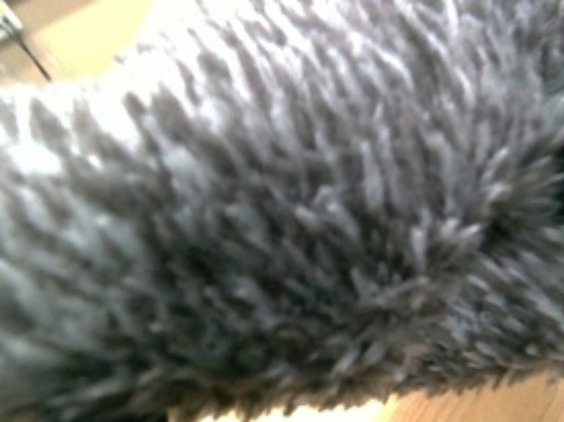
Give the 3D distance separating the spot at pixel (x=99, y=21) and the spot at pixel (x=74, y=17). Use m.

0.07 m

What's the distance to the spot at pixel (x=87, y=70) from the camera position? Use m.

1.49 m

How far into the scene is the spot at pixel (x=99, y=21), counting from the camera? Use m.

1.47 m

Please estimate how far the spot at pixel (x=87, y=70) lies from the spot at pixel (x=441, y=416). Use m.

1.57 m

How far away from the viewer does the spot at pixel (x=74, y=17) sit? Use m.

1.42 m

